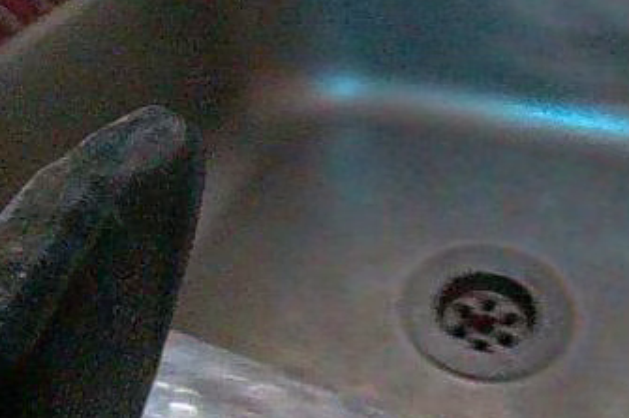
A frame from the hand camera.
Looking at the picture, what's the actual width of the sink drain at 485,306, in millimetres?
80 mm

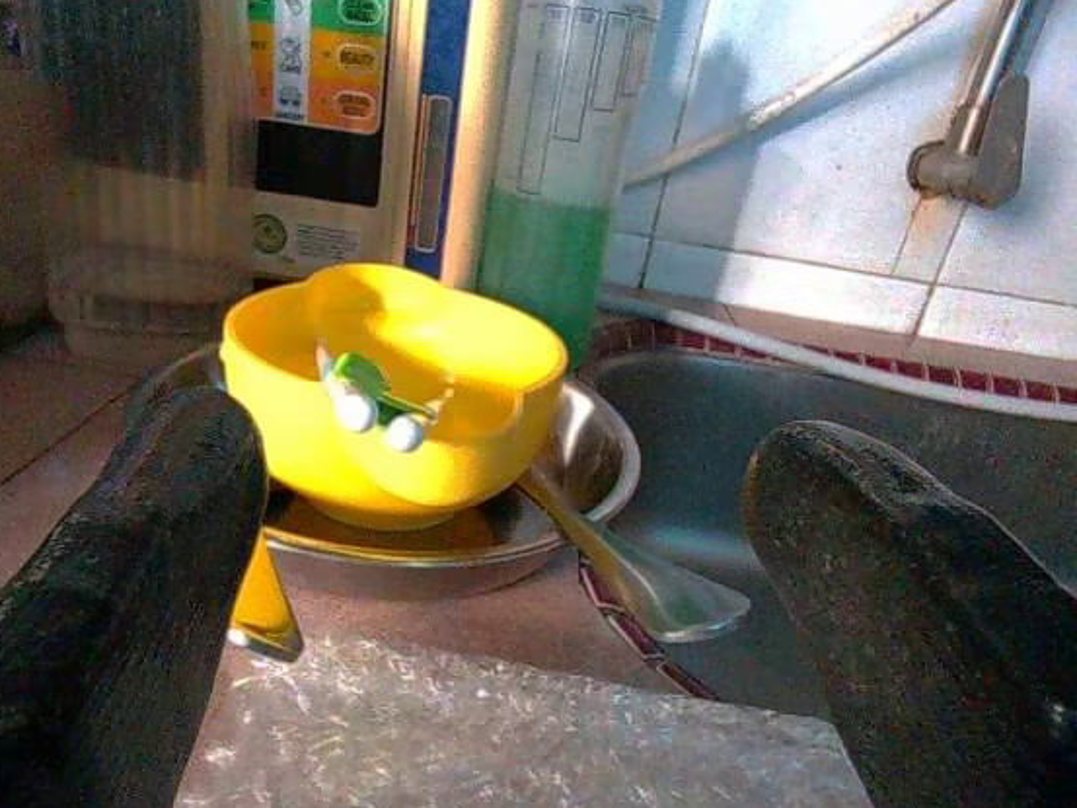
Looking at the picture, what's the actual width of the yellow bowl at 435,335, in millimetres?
98 mm

